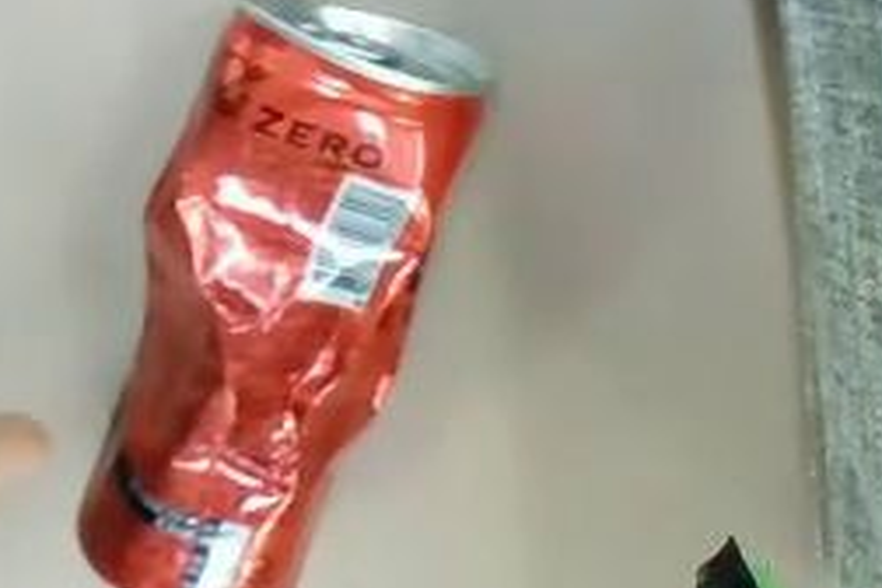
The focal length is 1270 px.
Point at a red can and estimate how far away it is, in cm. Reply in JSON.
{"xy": [299, 197], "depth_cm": 22.2}
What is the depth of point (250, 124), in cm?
21.8
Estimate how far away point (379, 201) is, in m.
0.223
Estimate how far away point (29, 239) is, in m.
0.291
